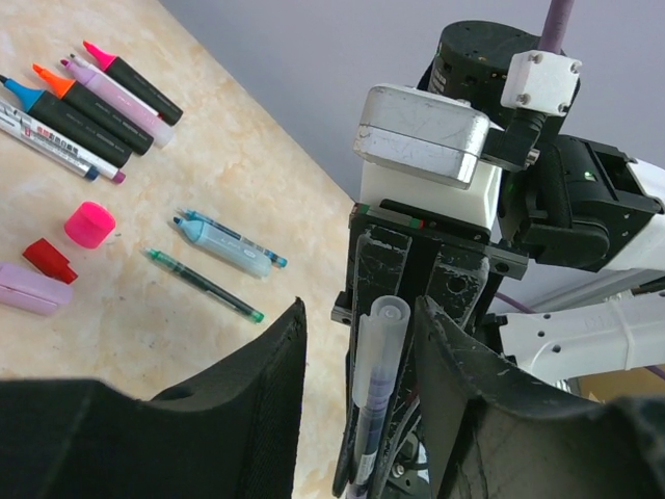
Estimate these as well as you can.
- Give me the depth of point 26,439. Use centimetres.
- Roughly 3.3 cm
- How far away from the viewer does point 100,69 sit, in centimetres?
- Roughly 42.5 cm
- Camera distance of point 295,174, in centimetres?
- Roughly 58.1 cm
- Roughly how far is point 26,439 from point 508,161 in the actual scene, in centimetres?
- Roughly 14.9 cm
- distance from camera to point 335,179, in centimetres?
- Roughly 71.5 cm
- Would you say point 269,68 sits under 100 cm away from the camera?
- Yep
